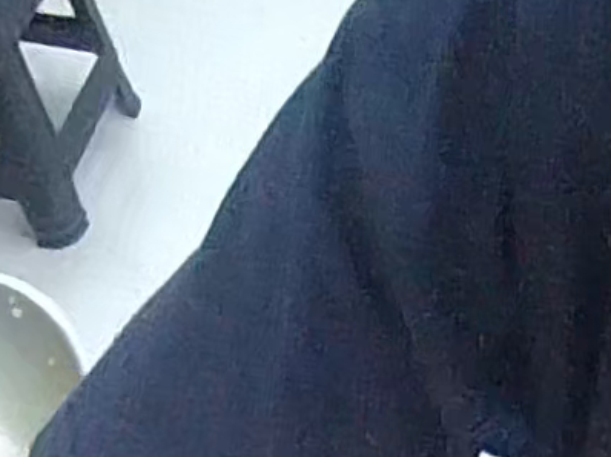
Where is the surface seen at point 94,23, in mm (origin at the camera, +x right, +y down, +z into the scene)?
(-382, -375, 1731)

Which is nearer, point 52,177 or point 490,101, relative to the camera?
point 490,101

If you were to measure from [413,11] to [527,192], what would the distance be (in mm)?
51

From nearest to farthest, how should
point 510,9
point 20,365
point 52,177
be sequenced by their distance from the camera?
point 510,9 → point 20,365 → point 52,177

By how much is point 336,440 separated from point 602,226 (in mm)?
83

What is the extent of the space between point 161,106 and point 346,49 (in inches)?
64.98

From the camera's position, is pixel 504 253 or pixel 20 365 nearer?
pixel 504 253

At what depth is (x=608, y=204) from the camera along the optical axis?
215mm

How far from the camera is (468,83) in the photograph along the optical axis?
21.9 cm

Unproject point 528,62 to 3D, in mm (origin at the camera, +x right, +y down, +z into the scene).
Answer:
(52, -39, 214)

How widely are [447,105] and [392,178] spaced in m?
0.023

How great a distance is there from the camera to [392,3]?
215 millimetres

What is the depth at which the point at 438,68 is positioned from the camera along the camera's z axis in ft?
0.720

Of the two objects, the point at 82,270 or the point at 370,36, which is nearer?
the point at 370,36

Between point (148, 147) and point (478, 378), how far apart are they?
1686mm

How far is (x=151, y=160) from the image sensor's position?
1.875 metres

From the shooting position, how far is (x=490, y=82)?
217 mm

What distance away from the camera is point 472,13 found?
213 mm

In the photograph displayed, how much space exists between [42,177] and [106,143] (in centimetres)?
21.0

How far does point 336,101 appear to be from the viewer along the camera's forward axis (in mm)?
227

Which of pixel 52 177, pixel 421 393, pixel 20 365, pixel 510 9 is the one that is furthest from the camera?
pixel 52 177

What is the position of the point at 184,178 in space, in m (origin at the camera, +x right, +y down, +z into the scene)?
(-0.231, -0.100, 1.863)

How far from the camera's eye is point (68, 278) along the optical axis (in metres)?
1.780
